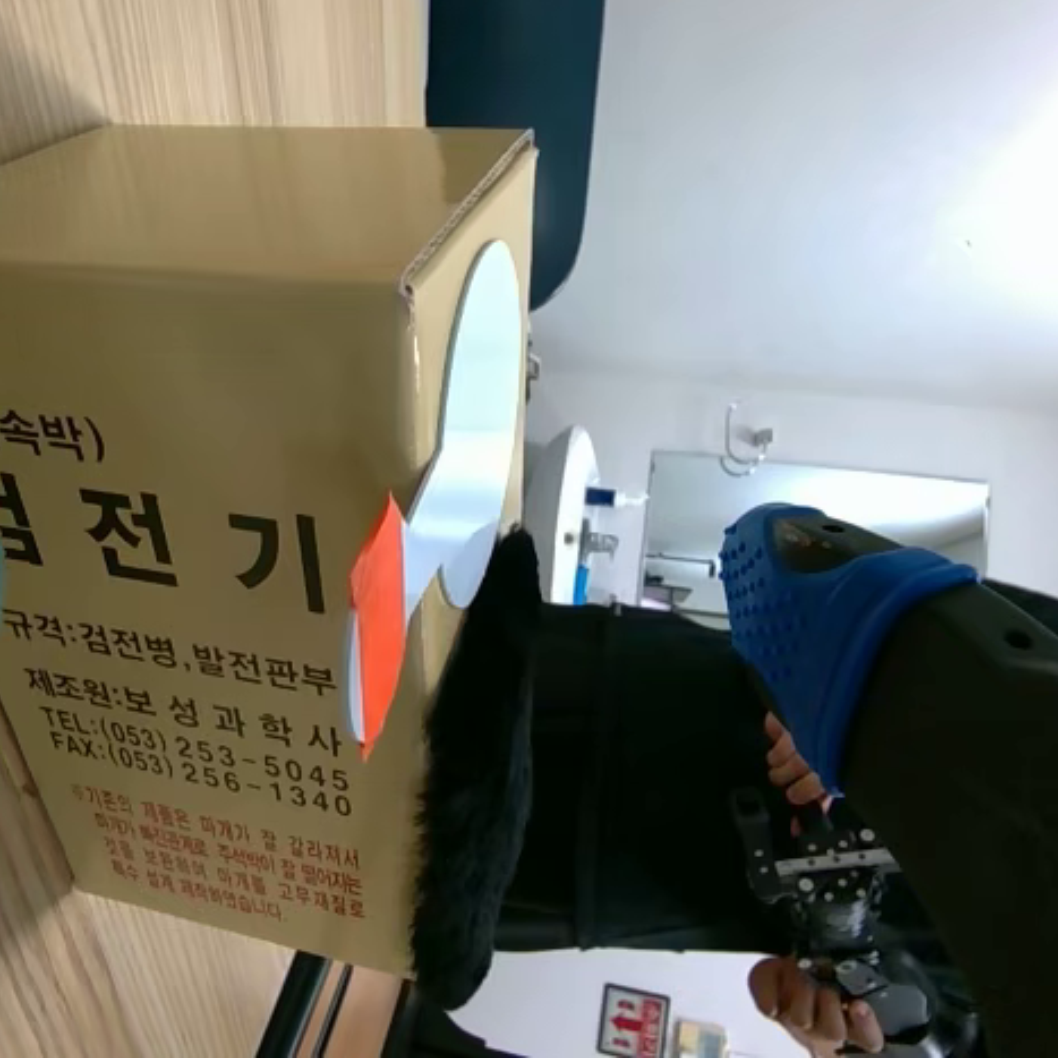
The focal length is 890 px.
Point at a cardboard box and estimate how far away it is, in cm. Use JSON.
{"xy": [152, 343], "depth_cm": 13.2}
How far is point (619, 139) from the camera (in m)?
1.62
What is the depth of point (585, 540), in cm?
264.9
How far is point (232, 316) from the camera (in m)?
0.13
